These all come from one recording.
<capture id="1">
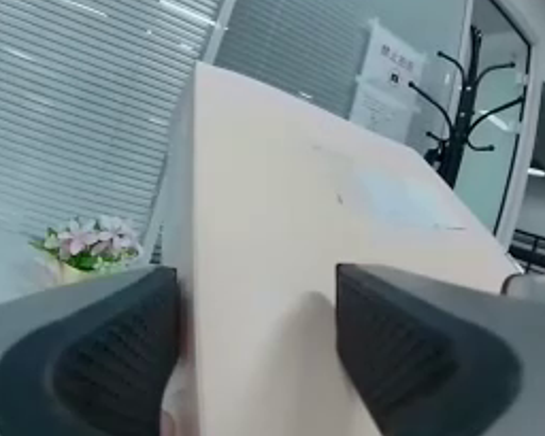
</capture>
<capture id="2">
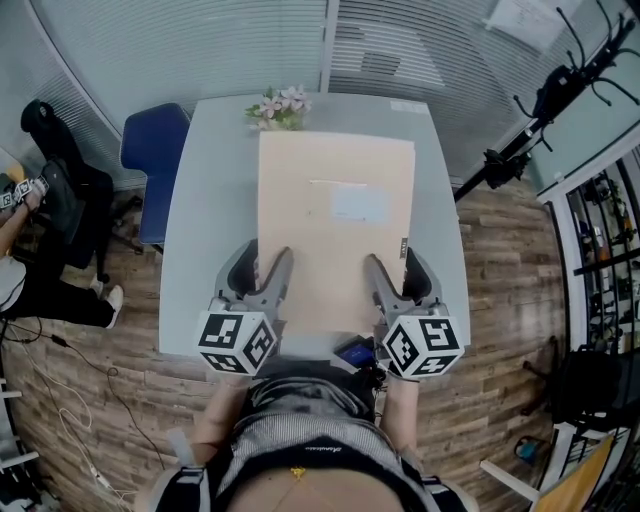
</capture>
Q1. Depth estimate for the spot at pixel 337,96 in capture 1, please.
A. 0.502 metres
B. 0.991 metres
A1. B

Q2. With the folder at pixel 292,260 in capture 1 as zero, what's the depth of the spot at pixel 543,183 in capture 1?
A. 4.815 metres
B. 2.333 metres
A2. A

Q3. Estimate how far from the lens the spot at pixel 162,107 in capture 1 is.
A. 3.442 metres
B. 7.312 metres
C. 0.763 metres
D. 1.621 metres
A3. C

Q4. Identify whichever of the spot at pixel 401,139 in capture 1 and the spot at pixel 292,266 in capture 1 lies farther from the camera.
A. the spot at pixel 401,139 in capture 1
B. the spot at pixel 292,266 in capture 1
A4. A

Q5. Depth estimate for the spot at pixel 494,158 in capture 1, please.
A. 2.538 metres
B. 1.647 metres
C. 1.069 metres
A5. B

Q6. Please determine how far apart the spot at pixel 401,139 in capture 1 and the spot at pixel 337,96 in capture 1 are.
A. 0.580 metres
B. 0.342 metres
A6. B

